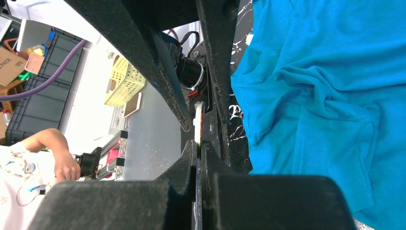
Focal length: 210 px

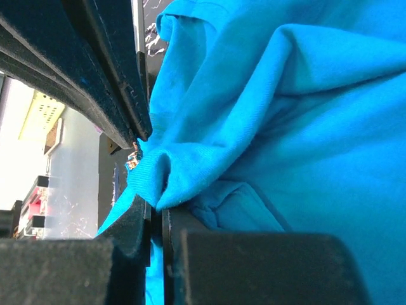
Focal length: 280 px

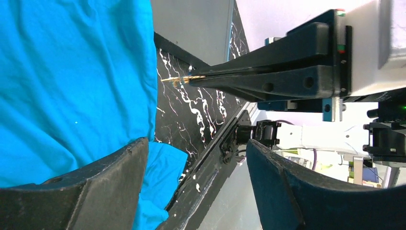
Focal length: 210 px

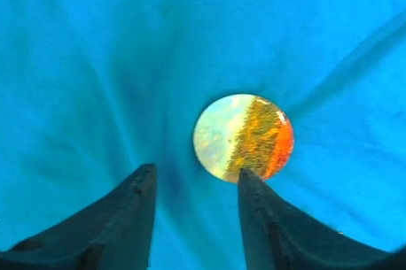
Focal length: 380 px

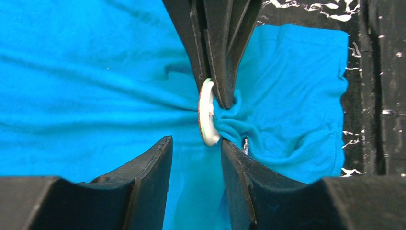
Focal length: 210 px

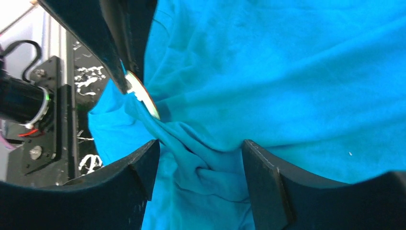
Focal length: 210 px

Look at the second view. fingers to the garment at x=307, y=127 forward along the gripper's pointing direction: 0.4 in
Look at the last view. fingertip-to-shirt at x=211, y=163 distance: 1.0 in
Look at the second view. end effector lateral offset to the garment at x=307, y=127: right by 3.0 in
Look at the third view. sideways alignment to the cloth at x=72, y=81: left by 7.0 in
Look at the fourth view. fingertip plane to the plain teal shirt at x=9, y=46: 1.8 in
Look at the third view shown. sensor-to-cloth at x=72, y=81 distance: 11.5 in
